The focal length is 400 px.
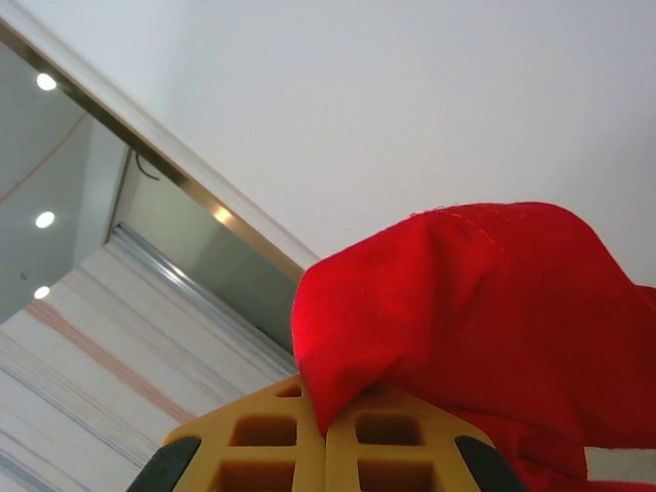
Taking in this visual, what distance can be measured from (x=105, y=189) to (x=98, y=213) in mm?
364

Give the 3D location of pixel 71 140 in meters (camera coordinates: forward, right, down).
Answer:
(2.574, -1.636, -0.660)

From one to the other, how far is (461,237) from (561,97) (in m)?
0.537

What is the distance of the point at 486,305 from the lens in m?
0.087

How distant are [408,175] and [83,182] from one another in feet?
10.184

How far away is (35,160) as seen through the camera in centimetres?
243.8

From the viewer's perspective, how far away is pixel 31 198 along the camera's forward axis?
2.667 meters

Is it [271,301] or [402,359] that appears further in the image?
[271,301]

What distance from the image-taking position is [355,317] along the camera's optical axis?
0.074 metres

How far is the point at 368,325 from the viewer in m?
0.073

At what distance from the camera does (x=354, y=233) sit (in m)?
0.801

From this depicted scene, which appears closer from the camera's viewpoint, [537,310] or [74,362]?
[537,310]

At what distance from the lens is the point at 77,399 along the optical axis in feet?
2.604

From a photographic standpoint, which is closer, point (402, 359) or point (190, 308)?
point (402, 359)

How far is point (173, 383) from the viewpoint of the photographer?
90.4cm

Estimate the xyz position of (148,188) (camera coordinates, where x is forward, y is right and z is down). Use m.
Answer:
(3.317, -1.464, -0.457)

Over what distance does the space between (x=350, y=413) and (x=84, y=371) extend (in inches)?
36.67
